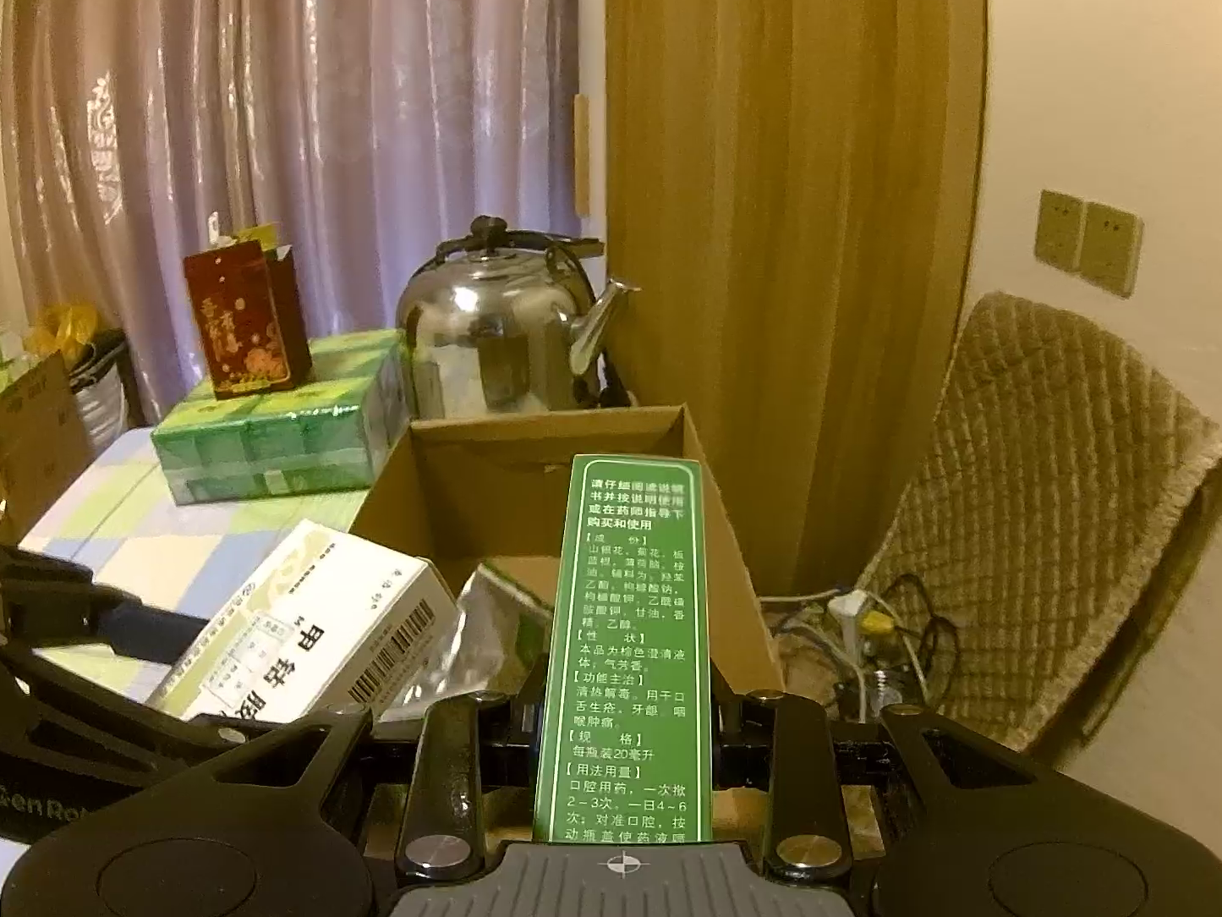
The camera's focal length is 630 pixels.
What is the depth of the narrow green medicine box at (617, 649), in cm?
10.7
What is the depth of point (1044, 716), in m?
0.510
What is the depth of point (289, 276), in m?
0.572
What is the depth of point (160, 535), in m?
0.547
